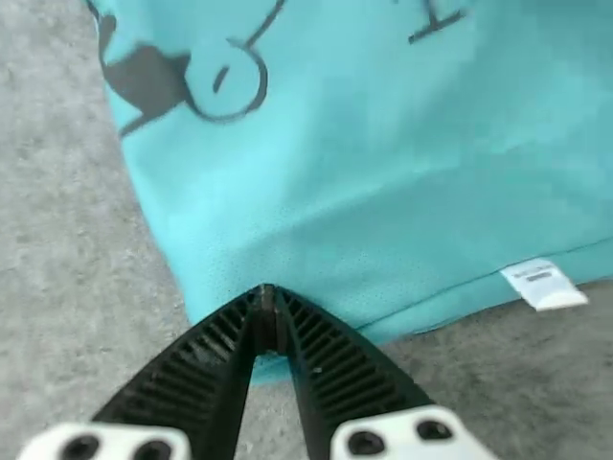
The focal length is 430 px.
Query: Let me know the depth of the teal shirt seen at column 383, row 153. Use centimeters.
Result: 14 cm
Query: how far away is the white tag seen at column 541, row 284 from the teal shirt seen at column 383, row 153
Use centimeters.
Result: 6 cm
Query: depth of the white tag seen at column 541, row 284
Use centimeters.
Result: 13 cm
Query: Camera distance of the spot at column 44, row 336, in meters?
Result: 0.16 m
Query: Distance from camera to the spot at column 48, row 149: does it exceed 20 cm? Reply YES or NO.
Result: NO
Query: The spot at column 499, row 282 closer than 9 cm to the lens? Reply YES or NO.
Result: NO
